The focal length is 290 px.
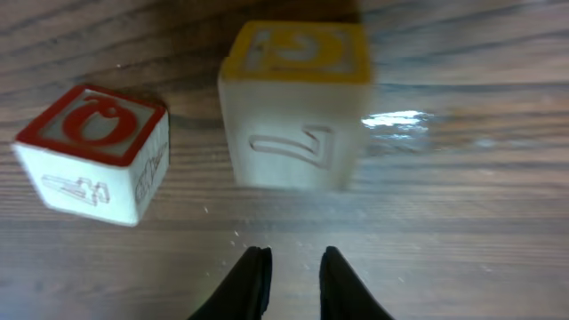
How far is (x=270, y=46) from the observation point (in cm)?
6.3

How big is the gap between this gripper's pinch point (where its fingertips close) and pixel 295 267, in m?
0.080

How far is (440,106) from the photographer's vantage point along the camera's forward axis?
0.085 meters

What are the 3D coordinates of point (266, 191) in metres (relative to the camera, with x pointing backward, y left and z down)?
(-0.122, 0.008, 0.013)

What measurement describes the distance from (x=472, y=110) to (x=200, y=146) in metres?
0.090

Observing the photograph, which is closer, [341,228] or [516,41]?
[516,41]

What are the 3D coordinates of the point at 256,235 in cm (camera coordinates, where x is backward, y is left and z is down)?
(-14.8, 1.5, 3.8)

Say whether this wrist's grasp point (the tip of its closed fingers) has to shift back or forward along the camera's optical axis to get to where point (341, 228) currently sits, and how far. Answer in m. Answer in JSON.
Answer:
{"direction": "forward", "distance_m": 0.040}

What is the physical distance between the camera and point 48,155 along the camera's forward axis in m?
0.074

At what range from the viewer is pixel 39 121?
0.078 m

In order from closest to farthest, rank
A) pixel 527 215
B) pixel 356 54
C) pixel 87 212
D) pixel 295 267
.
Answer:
pixel 356 54, pixel 87 212, pixel 527 215, pixel 295 267

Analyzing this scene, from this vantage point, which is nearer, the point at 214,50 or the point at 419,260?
the point at 214,50

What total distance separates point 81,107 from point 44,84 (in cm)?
2.4

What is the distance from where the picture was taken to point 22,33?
3.29 inches

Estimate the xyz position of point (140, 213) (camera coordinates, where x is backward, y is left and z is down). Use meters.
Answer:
(-0.095, 0.048, 0.017)

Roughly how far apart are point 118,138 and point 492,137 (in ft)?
0.373

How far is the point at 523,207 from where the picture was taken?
0.367 ft

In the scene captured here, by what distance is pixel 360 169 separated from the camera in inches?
4.21

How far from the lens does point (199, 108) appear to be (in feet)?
0.313

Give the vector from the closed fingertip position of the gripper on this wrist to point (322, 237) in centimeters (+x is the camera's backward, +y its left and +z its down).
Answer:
(-4.8, -1.9, 0.4)

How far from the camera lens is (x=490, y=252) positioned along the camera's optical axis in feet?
0.446

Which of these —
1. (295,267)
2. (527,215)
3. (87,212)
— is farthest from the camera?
(295,267)

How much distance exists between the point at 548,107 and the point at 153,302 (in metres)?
0.288

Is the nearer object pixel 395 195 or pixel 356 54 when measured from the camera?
pixel 356 54

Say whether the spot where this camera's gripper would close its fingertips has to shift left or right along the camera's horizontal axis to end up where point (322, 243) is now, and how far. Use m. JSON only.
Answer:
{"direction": "right", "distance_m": 0.020}

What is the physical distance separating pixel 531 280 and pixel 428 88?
14.0 cm
